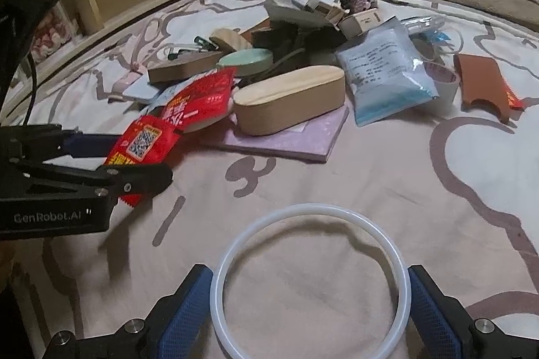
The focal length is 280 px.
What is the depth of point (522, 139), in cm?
17.8
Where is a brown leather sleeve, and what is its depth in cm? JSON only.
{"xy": [482, 83], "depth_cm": 20.8}
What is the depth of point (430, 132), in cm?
18.5
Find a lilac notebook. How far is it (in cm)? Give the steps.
Pixel: (288, 140)
Edge pixels: (211, 149), (339, 133)
Size in pixels = √((339 − 211)² + (149 − 133)²) = 129 px
Real size ≈ 8.9 cm
Distance from the camera = focal length × real size ÷ size in pixels = 280 × 8.9 ÷ 129 = 19.3 cm
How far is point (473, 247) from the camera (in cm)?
12.5
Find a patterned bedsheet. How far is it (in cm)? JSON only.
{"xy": [466, 199], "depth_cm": 14.5}
